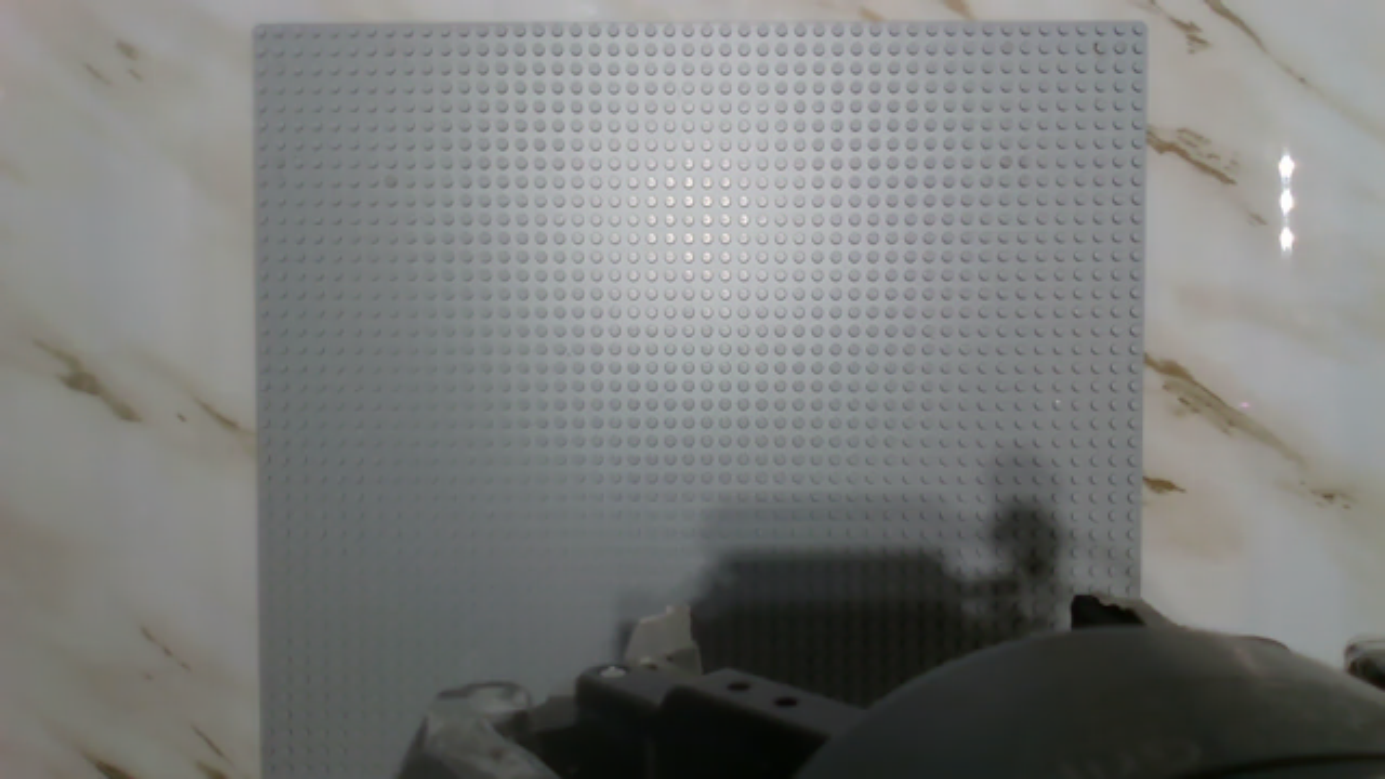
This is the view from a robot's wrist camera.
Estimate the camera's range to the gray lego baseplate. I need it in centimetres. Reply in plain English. The gray lego baseplate sits about 42.3 cm away.
